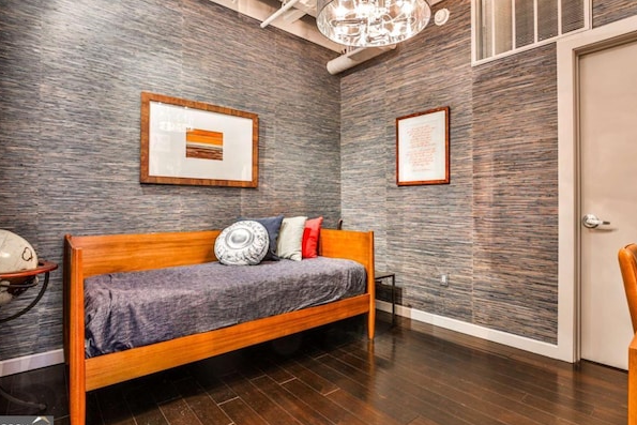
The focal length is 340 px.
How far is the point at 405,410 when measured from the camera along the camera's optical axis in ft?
5.64

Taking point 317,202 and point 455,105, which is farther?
point 317,202

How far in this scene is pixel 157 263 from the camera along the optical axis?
2.60 meters

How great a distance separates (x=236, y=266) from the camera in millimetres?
2597

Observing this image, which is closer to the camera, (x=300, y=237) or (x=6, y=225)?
(x=6, y=225)

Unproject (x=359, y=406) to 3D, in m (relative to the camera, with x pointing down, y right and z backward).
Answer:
(1.00, 0.21, -1.76)

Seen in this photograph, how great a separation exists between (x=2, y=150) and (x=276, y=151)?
6.41ft

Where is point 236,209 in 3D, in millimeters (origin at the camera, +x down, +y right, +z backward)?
(-30, -735, -3100)

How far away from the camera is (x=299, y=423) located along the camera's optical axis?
1.63 metres

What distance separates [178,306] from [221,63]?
2.12 metres

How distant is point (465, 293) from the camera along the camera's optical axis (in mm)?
2771

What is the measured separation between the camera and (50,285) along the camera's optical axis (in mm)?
2297

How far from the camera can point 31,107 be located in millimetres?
2211

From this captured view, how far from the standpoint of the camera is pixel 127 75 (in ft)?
8.31

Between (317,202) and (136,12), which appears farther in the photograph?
(317,202)

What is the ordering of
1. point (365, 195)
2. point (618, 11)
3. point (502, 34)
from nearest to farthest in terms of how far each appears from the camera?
point (618, 11), point (502, 34), point (365, 195)

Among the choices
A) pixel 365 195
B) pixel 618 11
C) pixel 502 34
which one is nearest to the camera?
pixel 618 11

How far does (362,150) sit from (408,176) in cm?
68

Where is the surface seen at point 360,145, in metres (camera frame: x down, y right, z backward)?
(-0.72, 0.45, -3.66)

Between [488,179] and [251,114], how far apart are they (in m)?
2.11

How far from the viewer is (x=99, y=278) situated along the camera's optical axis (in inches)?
84.4

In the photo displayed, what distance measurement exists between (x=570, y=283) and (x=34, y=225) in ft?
11.4

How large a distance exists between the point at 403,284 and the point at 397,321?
0.35 meters
